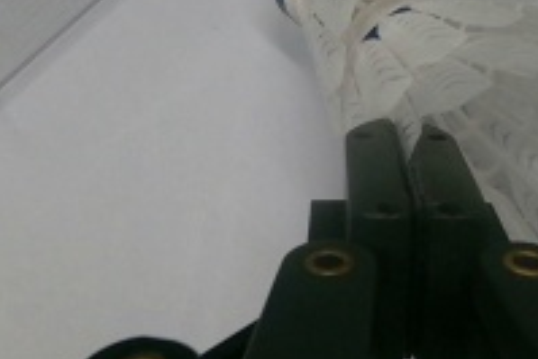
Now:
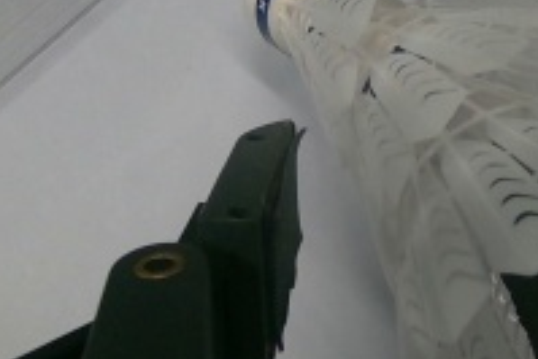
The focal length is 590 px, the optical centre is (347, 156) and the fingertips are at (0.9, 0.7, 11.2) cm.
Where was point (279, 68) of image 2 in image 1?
[293, 36]
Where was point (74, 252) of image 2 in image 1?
[117, 186]
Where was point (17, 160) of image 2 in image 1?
[66, 107]
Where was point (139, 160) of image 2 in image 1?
[171, 109]
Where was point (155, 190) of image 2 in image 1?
[185, 133]
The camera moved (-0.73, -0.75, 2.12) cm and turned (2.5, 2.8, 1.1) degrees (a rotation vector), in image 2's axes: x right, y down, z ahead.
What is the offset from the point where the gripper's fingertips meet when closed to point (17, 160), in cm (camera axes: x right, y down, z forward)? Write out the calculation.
Same point in image 1: (66, 107)
Lens distortion: small
Without the rotation = (66, 107) rotated by (-2.5, -2.8, -1.1) degrees = (30, 138)
Parallax in y = 138 − 160 = -22 px
Pixels from centre = 138 − 156 = -18 px
Depth = (focal length × move down − pixels from centre × move ahead) / parallax = (590 × (-0.75) − (-18) × 2.12) / (-22) = (-442.5 − (-38.16)) / (-22) = -404.34 / (-22) = 18.4 cm
Right of the camera = (x − centre x) × depth / focal length = (17 − 347) × 18.4 / 590 = -10.3 cm
Down from the camera = (y − centre y) × depth / focal length = (160 − 156) × 18.4 / 590 = 0.1 cm
Offset = (right, down, depth) − fingertips = (-10.3, 0.1, 18.4) − (0.9, 0.7, 11.2) = (-11.2, -0.6, 7.2) cm
Between the fingers? no
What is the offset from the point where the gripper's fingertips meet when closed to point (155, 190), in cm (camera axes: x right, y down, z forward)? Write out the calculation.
Same point in image 1: (185, 133)
Lens distortion: small
Without the rotation = (185, 133) rotated by (-2.5, -2.8, -1.1) degrees = (153, 162)
Parallax in y = 162 − 190 = -28 px
Pixels from centre = 162 − 156 = 6 px
Depth = (focal length × move down − pixels from centre × move ahead) / parallax = (590 × (-0.75) − 6 × 2.12) / (-28) = (-442.5 − 12.72) / (-28) = -455.22 / (-28) = 16.3 cm
Right of the camera = (x − centre x) × depth / focal length = (155 − 347) × 16.3 / 590 = -5.3 cm
Down from the camera = (y − centre y) × depth / focal length = (190 − 156) × 16.3 / 590 = 0.9 cm
Offset = (right, down, depth) − fingertips = (-5.3, 0.9, 16.3) − (0.9, 0.7, 11.2) = (-6.2, 0.2, 5.1) cm
Between the fingers? no
